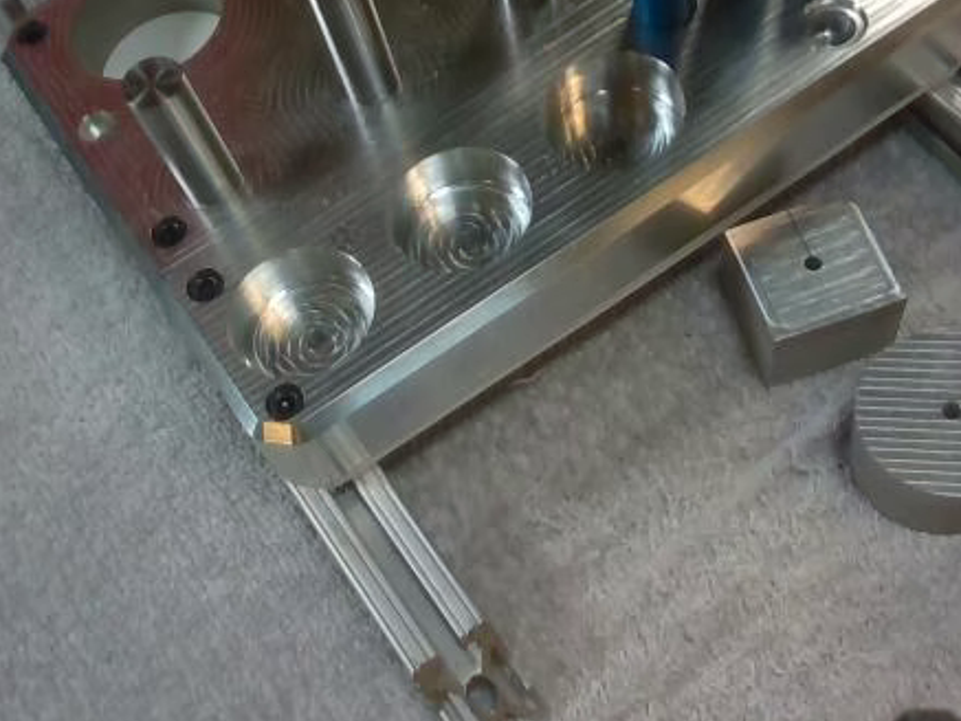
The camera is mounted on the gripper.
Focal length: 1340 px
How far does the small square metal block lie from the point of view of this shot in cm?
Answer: 37.5 centimeters
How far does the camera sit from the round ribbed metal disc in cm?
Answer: 35.6 centimeters
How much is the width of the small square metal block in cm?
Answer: 4.4 centimeters
